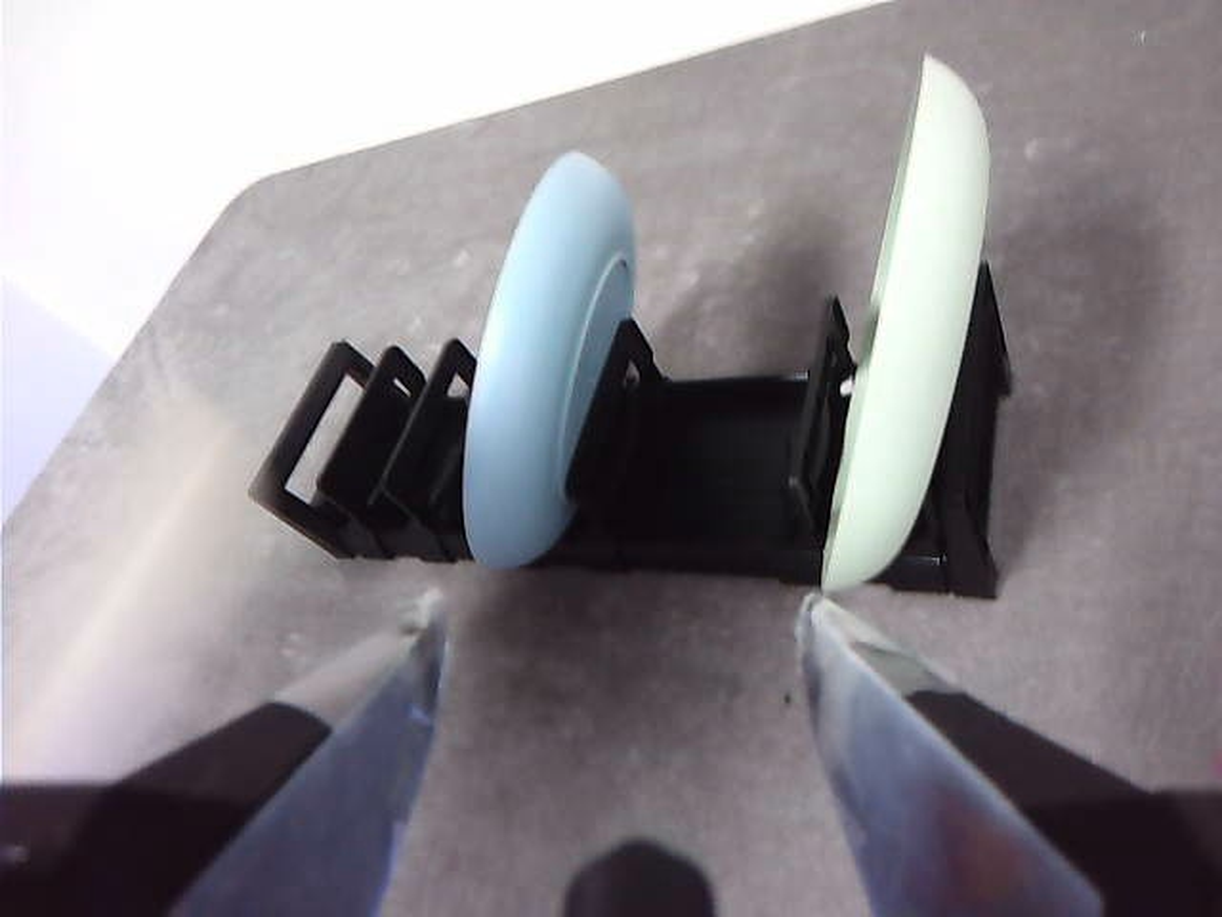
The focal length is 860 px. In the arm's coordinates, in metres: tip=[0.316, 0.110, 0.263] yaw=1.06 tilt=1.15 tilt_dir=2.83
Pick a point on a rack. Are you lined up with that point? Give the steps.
Rack: at (705, 467)
Where the gripper would land if lowered straight down: below the picture
Gap right in the picture ≈ -0.051 m
Gap up in the picture ≈ 0.236 m
Picture right, in the arm's axes = (cos(yaw), sin(yaw)) = (cos(1.06), sin(1.06)) = (0.489, 0.872)
Picture up, in the arm's axes = (-sin(yaw), cos(yaw)) = (-0.872, 0.489)
Move = gap right * picture right + gap up * picture up = -0.051 * (0.489, 0.872) + 0.236 * (-0.872, 0.489) = (-0.231, 0.071) m
Target = tip + move = (0.316, 0.110) + (-0.231, 0.071) = (0.085, 0.181) m
Distance to move = sqrt((-0.231)^2 + 0.071^2) = 0.242 m
Lined up (within 0.02 m)? 0.242 >= 0.02, so no
